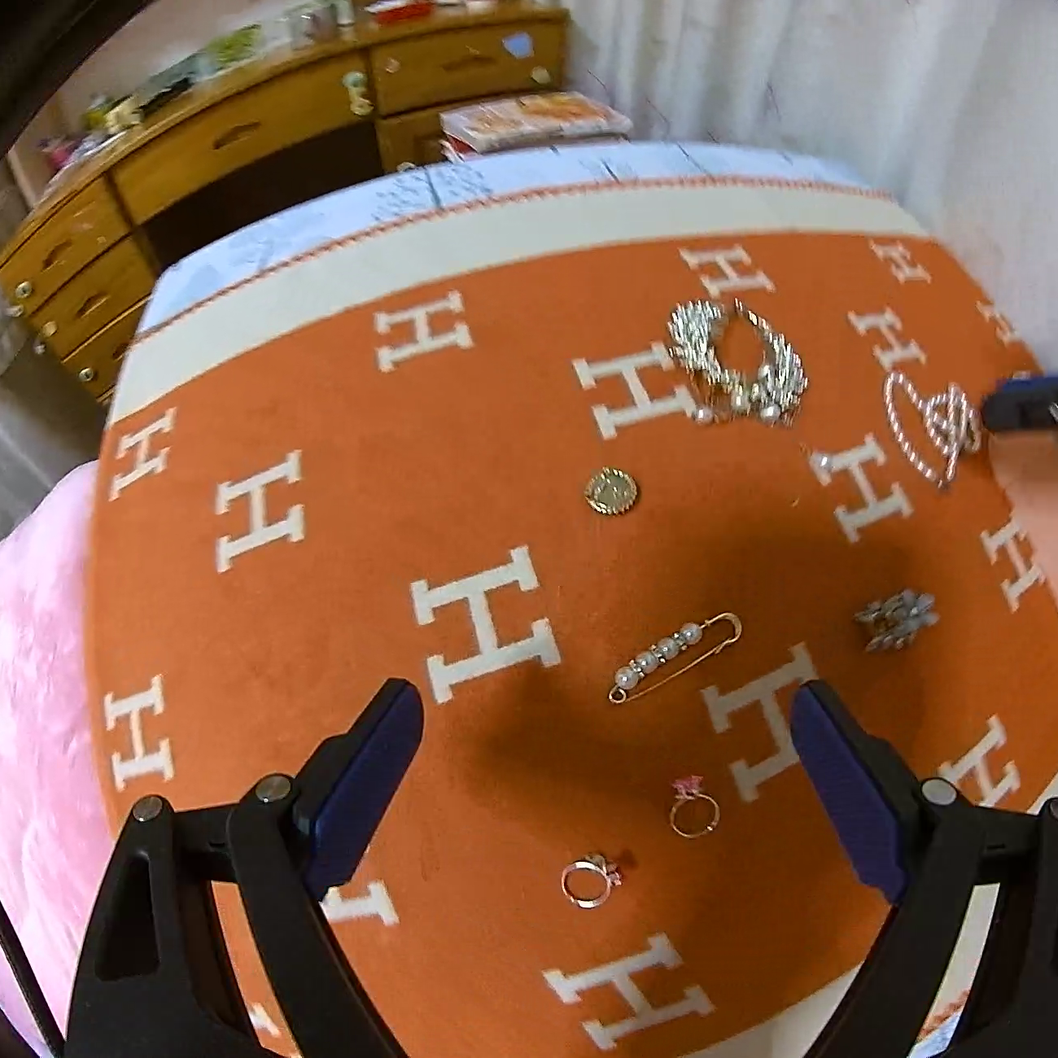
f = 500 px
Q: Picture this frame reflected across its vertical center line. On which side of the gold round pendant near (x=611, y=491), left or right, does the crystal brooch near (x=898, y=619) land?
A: left
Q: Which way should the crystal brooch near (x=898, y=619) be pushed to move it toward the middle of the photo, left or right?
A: left
